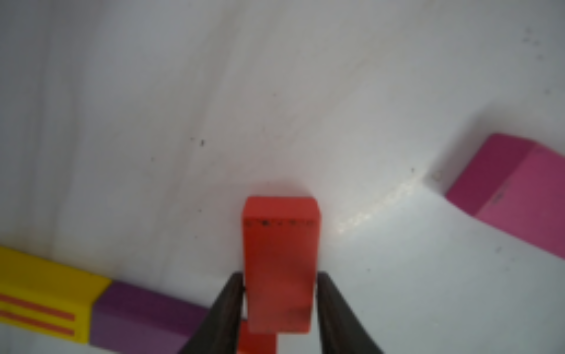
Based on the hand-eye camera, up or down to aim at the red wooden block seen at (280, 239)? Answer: up
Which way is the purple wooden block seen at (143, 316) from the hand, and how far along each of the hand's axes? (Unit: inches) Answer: 2.6 to the left / 0.5 down / 0.3 back
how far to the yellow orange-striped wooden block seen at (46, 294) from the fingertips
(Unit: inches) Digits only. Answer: 4.2
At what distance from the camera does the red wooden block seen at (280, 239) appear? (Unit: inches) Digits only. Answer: 3.0
